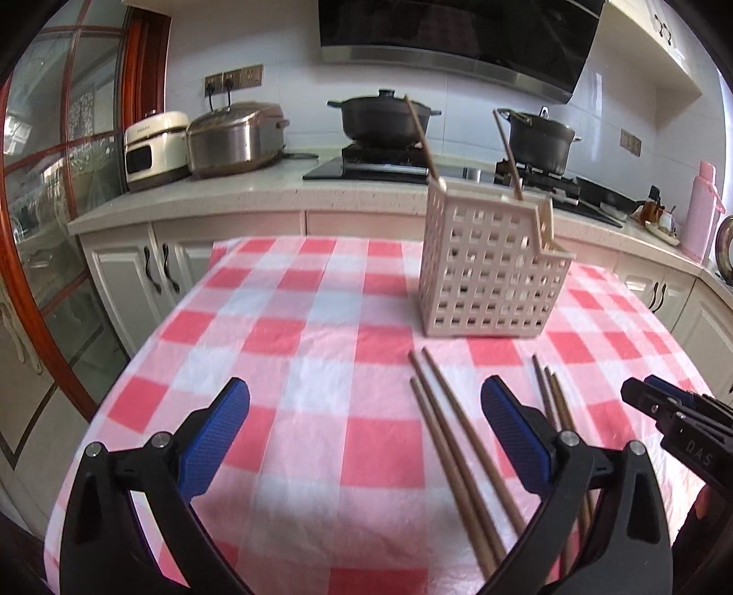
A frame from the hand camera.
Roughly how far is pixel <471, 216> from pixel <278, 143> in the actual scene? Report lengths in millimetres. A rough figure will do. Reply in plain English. My estimate is 753 millimeters.
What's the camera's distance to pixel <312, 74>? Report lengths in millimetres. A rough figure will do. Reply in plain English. I'd estimate 758 millimeters.
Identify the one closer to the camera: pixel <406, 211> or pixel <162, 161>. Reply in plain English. The nearer one is pixel <406, 211>.
